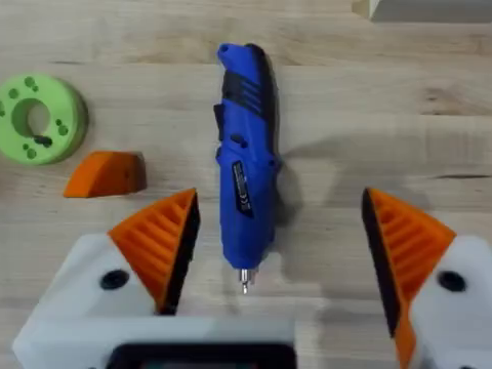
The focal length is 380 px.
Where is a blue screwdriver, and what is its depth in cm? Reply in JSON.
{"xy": [246, 154], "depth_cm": 32.7}
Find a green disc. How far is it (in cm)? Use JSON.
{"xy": [38, 116], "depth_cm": 37.6}
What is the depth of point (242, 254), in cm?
32.7
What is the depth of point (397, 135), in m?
0.361
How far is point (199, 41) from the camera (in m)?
0.370
